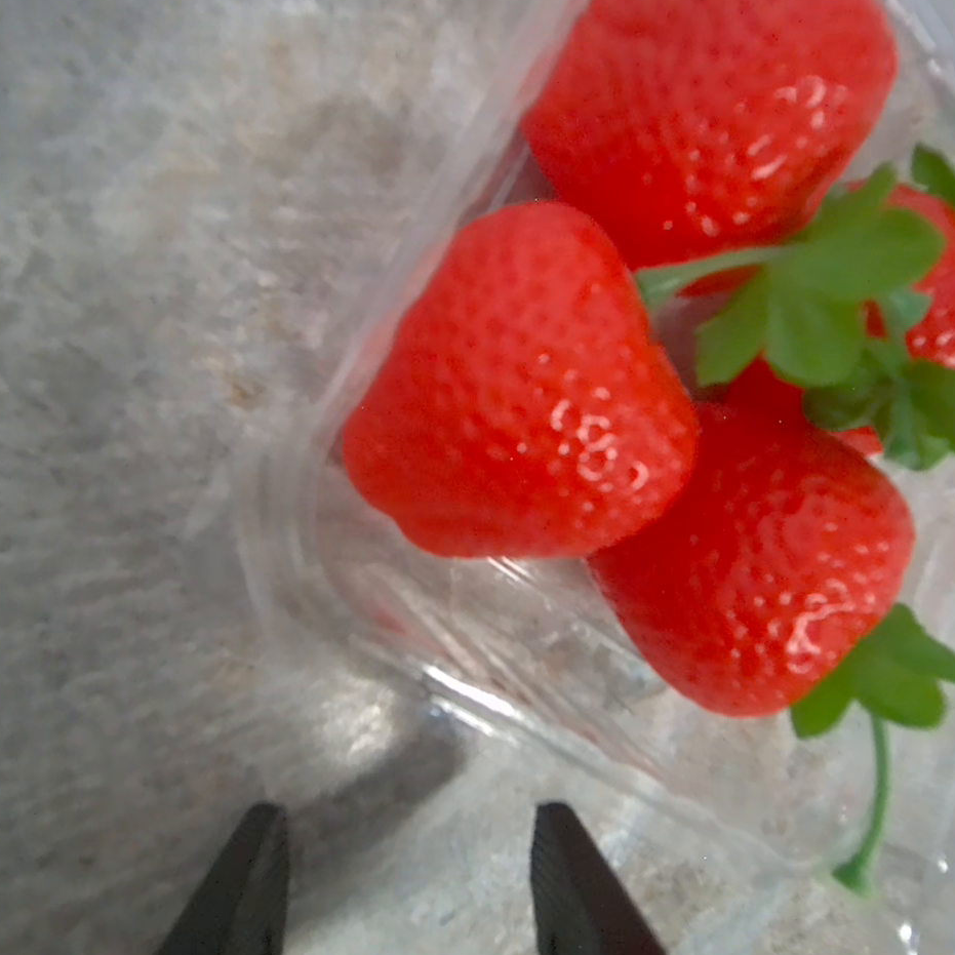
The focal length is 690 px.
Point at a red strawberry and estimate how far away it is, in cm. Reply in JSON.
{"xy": [520, 430], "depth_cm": 7.2}
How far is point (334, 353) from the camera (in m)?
0.094
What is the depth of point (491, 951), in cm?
11.4
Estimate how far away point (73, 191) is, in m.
0.081
